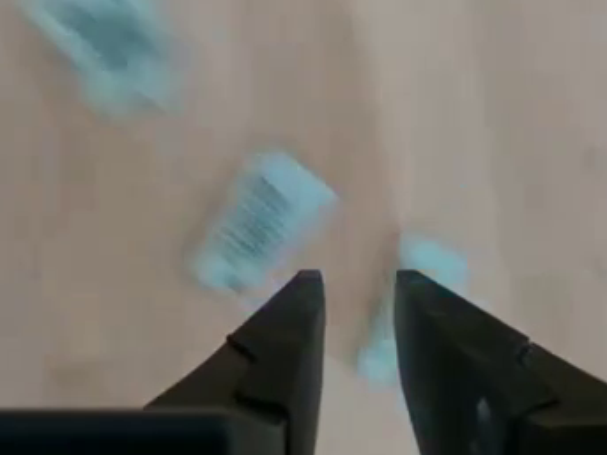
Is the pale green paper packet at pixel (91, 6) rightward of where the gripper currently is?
No.

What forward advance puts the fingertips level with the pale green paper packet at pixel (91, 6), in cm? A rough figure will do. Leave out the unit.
10

